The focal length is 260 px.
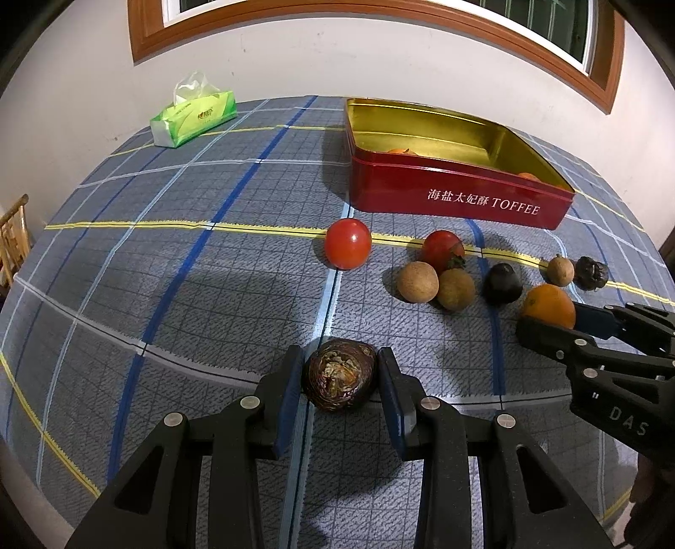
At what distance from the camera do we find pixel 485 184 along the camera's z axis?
17.1 centimetres

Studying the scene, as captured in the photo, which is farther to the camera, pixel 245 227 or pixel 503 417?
pixel 245 227

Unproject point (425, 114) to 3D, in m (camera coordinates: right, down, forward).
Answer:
(0.114, -0.224, 0.272)

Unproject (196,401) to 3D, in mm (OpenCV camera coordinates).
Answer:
(-74, 60, 110)

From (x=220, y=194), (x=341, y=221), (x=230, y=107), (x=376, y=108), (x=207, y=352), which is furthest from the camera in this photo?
(x=230, y=107)

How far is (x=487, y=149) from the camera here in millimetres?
301

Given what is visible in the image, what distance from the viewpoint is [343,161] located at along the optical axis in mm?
248

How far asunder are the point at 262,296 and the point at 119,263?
0.480ft

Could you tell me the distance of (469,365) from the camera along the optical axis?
126mm

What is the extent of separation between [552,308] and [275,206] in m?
0.212

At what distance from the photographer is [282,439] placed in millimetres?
68

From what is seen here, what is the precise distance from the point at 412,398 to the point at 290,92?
28.27 inches

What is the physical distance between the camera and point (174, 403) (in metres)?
0.108

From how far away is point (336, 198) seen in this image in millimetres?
207

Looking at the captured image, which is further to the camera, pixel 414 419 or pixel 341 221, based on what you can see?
pixel 341 221

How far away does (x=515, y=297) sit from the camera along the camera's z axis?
13.8 cm

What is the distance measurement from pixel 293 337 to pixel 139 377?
100mm

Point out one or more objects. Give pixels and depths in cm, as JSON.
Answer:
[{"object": "red toffee tin", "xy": [464, 199], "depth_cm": 18.3}, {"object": "red tomato", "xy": [348, 244], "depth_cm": 14.5}, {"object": "dark plum-like fruit", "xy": [502, 282], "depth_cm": 13.9}, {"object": "green tissue pack", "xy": [194, 118], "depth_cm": 29.2}, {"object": "dark brown shrivelled fruit", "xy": [339, 375], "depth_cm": 10.2}]
